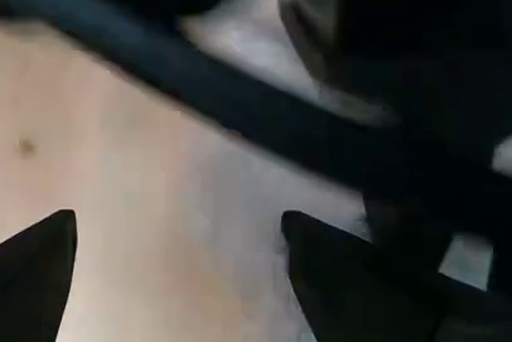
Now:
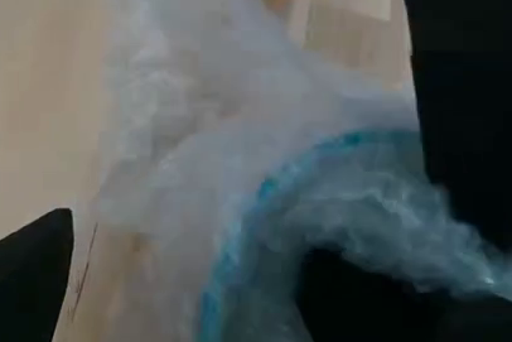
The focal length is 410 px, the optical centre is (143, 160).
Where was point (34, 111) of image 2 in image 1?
[172, 173]
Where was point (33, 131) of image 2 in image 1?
[176, 191]
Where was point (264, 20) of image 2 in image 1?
hidden
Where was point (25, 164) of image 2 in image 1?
[177, 221]
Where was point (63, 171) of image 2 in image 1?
[210, 220]
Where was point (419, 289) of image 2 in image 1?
on the gripper
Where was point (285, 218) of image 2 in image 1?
moved
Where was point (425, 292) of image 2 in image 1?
on the gripper
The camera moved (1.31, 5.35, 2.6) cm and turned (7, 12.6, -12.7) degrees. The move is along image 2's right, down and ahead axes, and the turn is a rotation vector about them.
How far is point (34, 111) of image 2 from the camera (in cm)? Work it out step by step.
Same point in image 1: (172, 173)
Lens distortion: small
Without the rotation = (172, 173) rotated by (-7, -12.6, 12.7) degrees = (72, 220)
Parallax in y = 220 - 111 = 109 px
Pixels from centre = 220 - 160 = 60 px
Depth = (focal length * move down - pixels from centre * move ahead) / parallax = (410 * 5.35 - 60 * 2.6) / 109 = (2193.5 - 156) / 109 = 2037.5 / 109 = 18.7 cm
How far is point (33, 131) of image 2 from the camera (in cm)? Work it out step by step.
Same point in image 1: (176, 191)
Lens distortion: small
Without the rotation = (176, 191) rotated by (-7, -12.6, 12.7) degrees = (72, 239)
Parallax in y = 239 - 131 = 108 px
Pixels from centre = 239 - 160 = 79 px
Depth = (focal length * move down - pixels from centre * move ahead) / parallax = (410 * 5.35 - 79 * 2.6) / 108 = (2193.5 - 205.4) / 108 = 1988.1 / 108 = 18.4 cm
